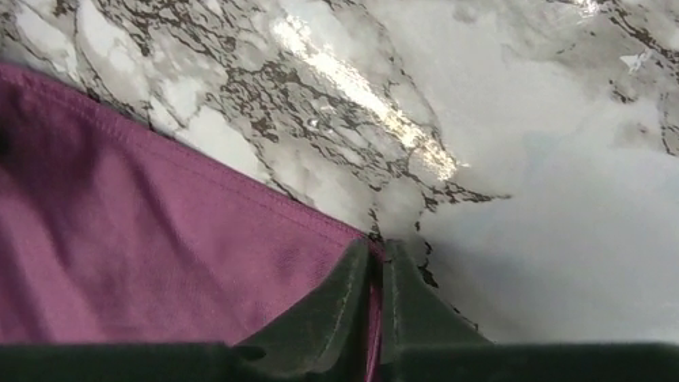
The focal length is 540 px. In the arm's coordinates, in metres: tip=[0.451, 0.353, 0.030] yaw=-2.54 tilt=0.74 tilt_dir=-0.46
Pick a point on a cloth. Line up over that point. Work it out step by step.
Cloth: at (107, 234)
Going straight down, the gripper lands at: (387, 245)
Offset right in the image ≈ -0.119 m
Offset up in the image ≈ -0.013 m, ignoring height (the point only appears above the landing spot because of the viewpoint)
Image right, in the arm's axes = (cos(yaw), sin(yaw)) = (cos(-2.54), sin(-2.54)) = (-0.824, -0.566)
Image up, in the arm's axes = (-sin(yaw), cos(yaw)) = (0.566, -0.824)
Move = offset right × image right + offset up × image up = -0.119 × (-0.824, -0.566) + (-0.013) × (0.566, -0.824) = (0.091, 0.078) m
Target = tip + move = (0.451, 0.353) + (0.091, 0.078) = (0.542, 0.431) m
Distance to move = √(0.091² + 0.078²) = 0.120 m
Lined up before moving (within 0.02 m)? 0.120 ≥ 0.02, so no
